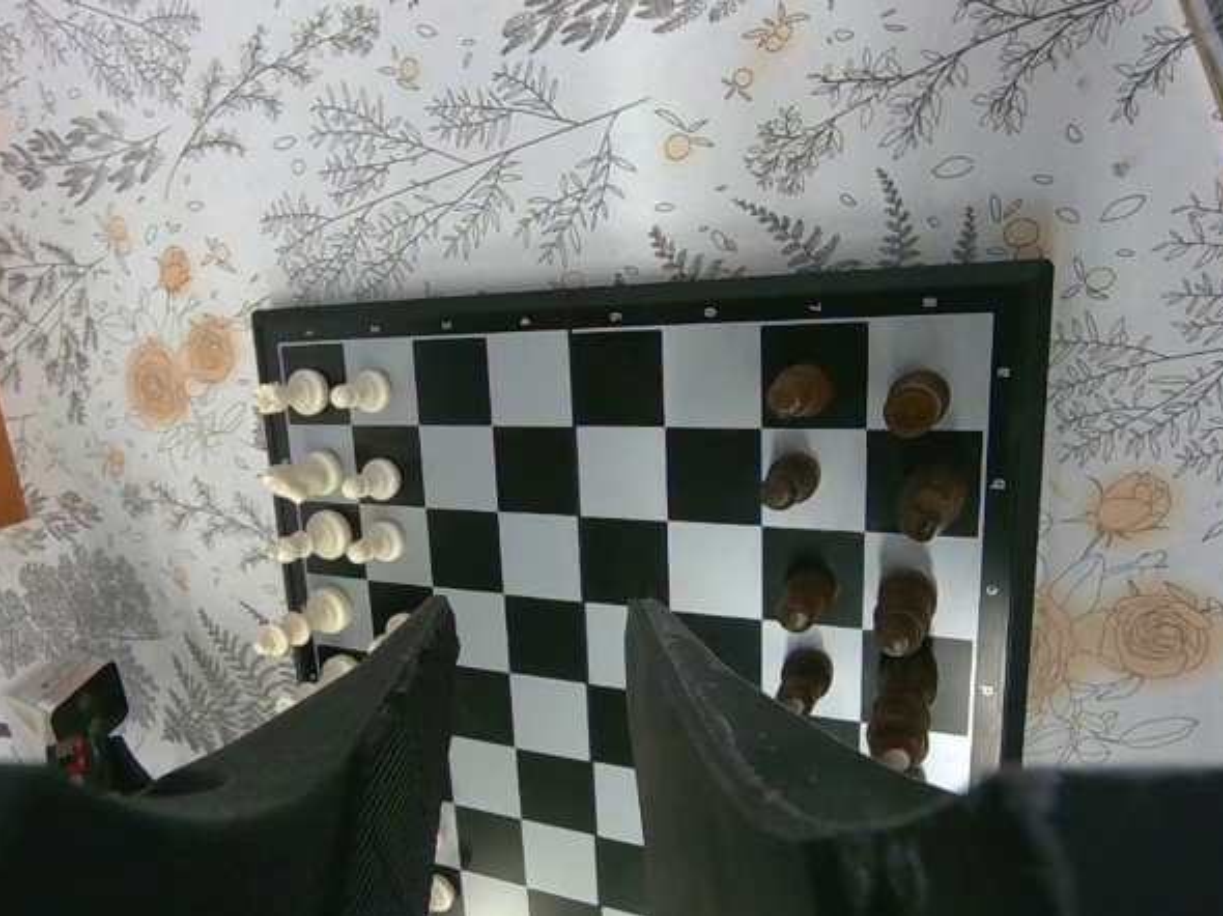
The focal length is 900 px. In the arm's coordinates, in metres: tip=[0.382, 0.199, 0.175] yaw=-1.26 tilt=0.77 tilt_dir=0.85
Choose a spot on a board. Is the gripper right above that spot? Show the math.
Board: pixel (579, 434)
Where the gripper would land: (764, 466)
Error right in the image ≈ -0.064 m
Error up in the image ≈ 0.007 m
Image right, in the arm's axes = (cos(yaw), sin(yaw)) = (cos(-1.26), sin(-1.26)) = (0.306, -0.952)
Image up, in the arm's axes = (-sin(yaw), cos(yaw)) = (0.952, 0.306)
Move = error right × image right + error up × image up = -0.064 × (0.306, -0.952) + 0.007 × (0.952, 0.306) = (-0.013, 0.063) m
Goal = tip + move = (0.382, 0.199) + (-0.013, 0.063) = (0.369, 0.262) m
Length of the move = √((-0.013)² + 0.063²) = 0.064 m
Lined up (within 0.02 m)? 0.064 ≥ 0.02, so no
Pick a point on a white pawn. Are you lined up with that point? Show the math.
White pawn: pixel (372, 485)
Where the gripper would land: (764, 466)
Error right in the image ≈ -0.147 m
Error up in the image ≈ -0.018 m
Image right, in the arm's axes = (cos(yaw), sin(yaw)) = (cos(-1.26), sin(-1.26)) = (0.306, -0.952)
Image up, in the arm's axes = (-sin(yaw), cos(yaw)) = (0.952, 0.306)
Move = error right × image right + error up × image up = -0.147 × (0.306, -0.952) + (-0.018) × (0.952, 0.306) = (-0.062, 0.134) m
Goal = tip + move = (0.382, 0.199) + (-0.062, 0.134) = (0.320, 0.333) m
Length of the move = √((-0.062)² + 0.134²) = 0.148 m
Lined up (within 0.02 m)? 0.148 ≥ 0.02, so no
